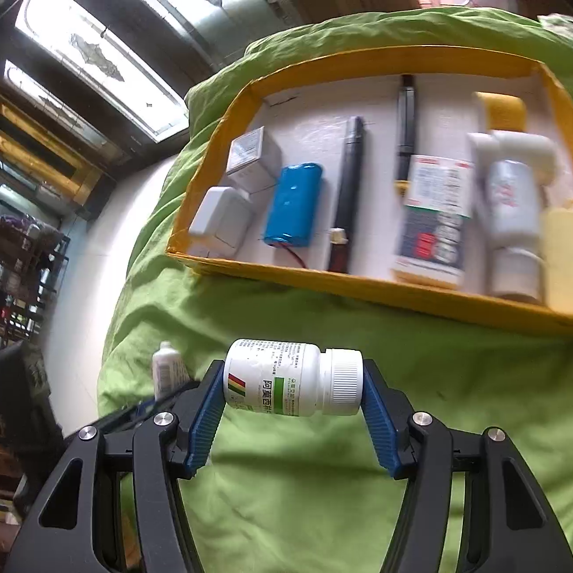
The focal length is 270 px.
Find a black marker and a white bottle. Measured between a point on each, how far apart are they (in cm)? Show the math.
Black marker: at (350, 177), depth: about 17.1 cm
White bottle: at (269, 377), depth: about 10.1 cm
Difference in the image plane: about 12.4 cm
Depth difference = 17.1 - 10.1 = 7.0 cm
Total distance = sqrt(difference in the image plane^2 + depth difference^2) = sqrt(12.4^2 + 7.0^2) = 14.2 cm
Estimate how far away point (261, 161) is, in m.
0.197
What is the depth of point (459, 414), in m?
0.109
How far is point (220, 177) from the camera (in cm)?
24.1
